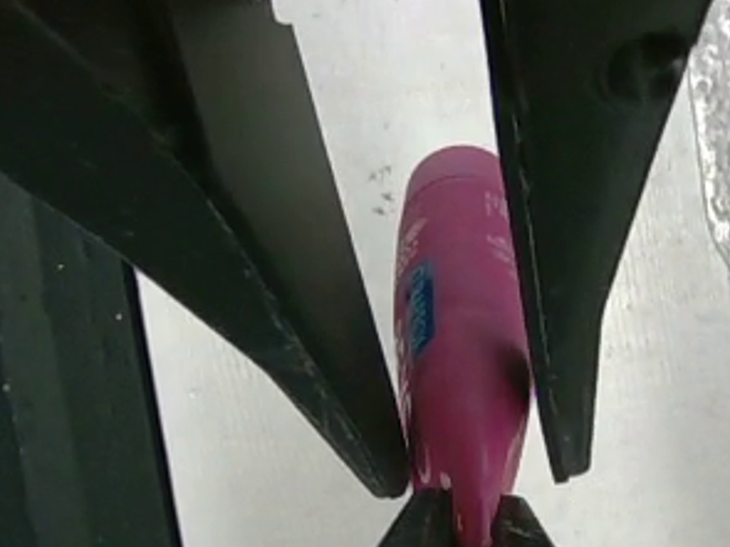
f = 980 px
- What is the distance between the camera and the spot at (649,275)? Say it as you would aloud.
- Seventeen inches
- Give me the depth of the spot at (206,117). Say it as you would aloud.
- Four inches
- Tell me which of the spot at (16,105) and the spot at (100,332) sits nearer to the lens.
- The spot at (16,105)
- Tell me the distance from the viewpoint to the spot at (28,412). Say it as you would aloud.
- Eighteen inches
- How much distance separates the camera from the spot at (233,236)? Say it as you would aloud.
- Four inches
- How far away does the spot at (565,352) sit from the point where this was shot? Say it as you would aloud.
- Five inches
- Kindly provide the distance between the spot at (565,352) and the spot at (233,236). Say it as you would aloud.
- Two inches
